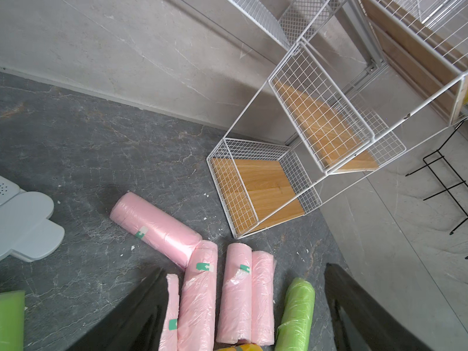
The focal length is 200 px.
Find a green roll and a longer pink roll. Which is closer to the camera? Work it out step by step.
Green roll: pixel (293, 329), depth ≈ 34.1 cm
Longer pink roll: pixel (235, 312), depth ≈ 29.5 cm
Depths: 29.5 < 34.1
Closer to the camera: longer pink roll
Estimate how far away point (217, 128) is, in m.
0.606
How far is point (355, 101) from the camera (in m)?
0.724
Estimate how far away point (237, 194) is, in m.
0.472
